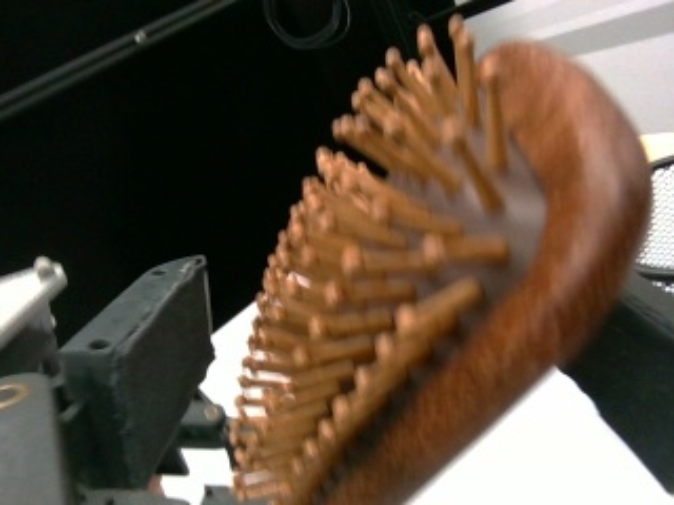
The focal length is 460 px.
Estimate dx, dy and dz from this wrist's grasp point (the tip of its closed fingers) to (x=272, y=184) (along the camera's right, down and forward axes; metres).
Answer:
(-0.205, -0.216, 1.289)

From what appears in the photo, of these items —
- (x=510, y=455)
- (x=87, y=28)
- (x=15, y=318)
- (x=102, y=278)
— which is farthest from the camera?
(x=102, y=278)

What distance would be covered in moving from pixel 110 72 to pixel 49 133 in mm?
203

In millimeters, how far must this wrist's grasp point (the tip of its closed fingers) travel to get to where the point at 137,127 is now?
1209

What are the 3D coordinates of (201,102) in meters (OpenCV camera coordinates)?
(-0.369, -0.409, 1.242)

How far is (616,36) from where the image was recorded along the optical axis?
1.24 m

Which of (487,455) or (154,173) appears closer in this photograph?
(487,455)

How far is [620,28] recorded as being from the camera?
1218 millimetres

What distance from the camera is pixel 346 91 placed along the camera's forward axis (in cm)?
147.5

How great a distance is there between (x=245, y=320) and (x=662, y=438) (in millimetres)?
450

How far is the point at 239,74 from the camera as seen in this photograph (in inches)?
50.83

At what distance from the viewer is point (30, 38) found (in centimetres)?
99.9

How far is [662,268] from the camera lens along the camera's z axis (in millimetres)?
156

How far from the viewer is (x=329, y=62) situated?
1430 millimetres

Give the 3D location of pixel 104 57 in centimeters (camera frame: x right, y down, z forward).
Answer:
(-53.7, -45.0, 105.3)

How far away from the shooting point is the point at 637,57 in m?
1.23

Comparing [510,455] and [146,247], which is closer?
[510,455]

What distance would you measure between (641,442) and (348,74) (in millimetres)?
1518

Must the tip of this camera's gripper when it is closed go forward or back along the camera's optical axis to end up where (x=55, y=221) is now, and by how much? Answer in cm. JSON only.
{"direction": "forward", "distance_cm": 98.5}

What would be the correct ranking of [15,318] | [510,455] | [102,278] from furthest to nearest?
1. [102,278]
2. [510,455]
3. [15,318]

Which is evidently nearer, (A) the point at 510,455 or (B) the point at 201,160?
(A) the point at 510,455

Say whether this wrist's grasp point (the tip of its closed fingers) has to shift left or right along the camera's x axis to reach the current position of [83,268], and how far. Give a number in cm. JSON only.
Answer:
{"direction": "left", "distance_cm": 64.8}

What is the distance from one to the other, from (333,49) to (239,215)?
0.60 metres

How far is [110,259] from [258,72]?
663mm

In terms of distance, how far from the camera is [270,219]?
1414mm

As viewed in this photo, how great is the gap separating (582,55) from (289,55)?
0.86 metres

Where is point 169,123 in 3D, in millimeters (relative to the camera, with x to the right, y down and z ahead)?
(-440, -341, 1202)
